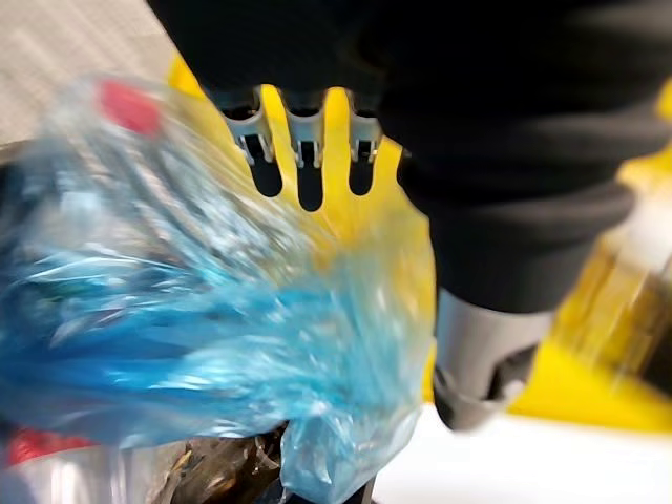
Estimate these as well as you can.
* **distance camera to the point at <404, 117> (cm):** 6.3
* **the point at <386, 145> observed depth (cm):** 21.1
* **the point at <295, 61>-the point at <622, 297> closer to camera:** point at <295, 61>
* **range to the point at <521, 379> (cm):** 10.0
